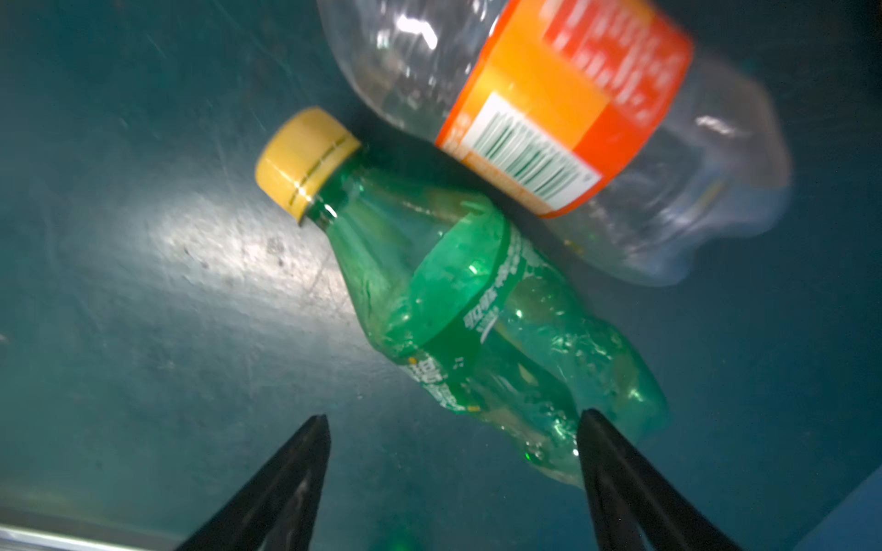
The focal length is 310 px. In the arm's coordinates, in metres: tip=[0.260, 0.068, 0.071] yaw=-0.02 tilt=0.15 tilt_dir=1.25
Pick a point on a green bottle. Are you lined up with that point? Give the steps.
Green bottle: pixel (476, 311)
Spot straight below the gripper: (437, 412)
Gap right in the picture: about 0.010 m
Gap up in the picture: about 0.037 m
Picture right, in the arm's axes = (cos(yaw), sin(yaw)) = (cos(-0.02), sin(-0.02)) = (1.000, -0.020)
Picture up, in the arm's axes = (-sin(yaw), cos(yaw)) = (0.020, 1.000)
Move = gap right * picture right + gap up * picture up = 0.010 * (1.000, -0.020) + 0.037 * (0.020, 1.000) = (0.011, 0.037) m
New position = tip + move = (0.260, 0.068) + (0.011, 0.037) = (0.271, 0.105) m
Length of the move = sqrt(0.011^2 + 0.037^2) = 0.039 m
Lined up (within 0.02 m)? 0.039 >= 0.02, so no
